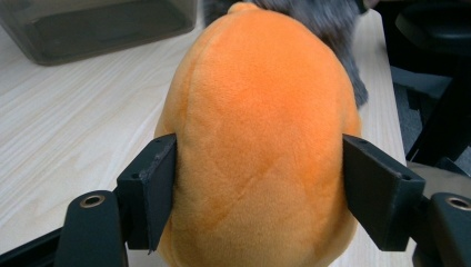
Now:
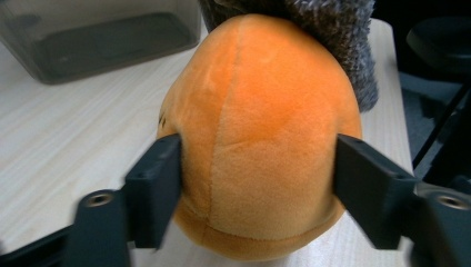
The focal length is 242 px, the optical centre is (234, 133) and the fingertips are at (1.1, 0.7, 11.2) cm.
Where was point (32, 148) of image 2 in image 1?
[32, 125]
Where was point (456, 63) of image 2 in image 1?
[440, 43]
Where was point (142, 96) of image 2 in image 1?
[141, 76]
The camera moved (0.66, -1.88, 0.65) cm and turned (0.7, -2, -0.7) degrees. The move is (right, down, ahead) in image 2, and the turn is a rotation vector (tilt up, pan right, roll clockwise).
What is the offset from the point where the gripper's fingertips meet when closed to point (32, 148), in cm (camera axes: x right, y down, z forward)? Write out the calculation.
In image 1: (32, 125)
Lens distortion: small
Corrected for the turn = (32, 125) rotated by (-0.7, 2, 0.7) degrees = (46, 126)
Disparity in y = 126 - 148 = -22 px
Pixels from centre = 126 - 133 = -7 px
Depth = (focal length * move down - pixels from centre * move ahead) / disparity = (242 * (-1.88) - (-7) * 0.65) / (-22) = (-454.96 - (-4.55)) / (-22) = -450.41 / (-22) = 20.5 cm
Right of the camera: about -17.3 cm
Down from the camera: about 1.3 cm
Offset = (right, down, depth) - fingertips = (-17.3, 1.3, 20.5) - (1.1, 0.7, 11.2) = (-18.4, 0.6, 9.3) cm
Would closing now pinch that exact spot? no
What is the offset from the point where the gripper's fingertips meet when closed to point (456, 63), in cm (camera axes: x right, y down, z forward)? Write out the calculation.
In image 1: (440, 43)
Lens distortion: small
Corrected for the turn = (440, 43) rotated by (-0.7, 2, 0.7) degrees = (455, 46)
Disparity in y = 46 - 63 = -17 px
Pixels from centre = 46 - 133 = -87 px
Depth = (focal length * move down - pixels from centre * move ahead) / disparity = (242 * (-1.88) - (-87) * 0.65) / (-17) = (-454.96 - (-56.55)) / (-17) = -398.41 / (-17) = 23.4 cm
Right of the camera: about 21.7 cm
Down from the camera: about -6.8 cm
Offset = (right, down, depth) - fingertips = (21.7, -6.8, 23.4) - (1.1, 0.7, 11.2) = (20.6, -7.5, 12.2) cm
Would closing now pinch that exact spot? no
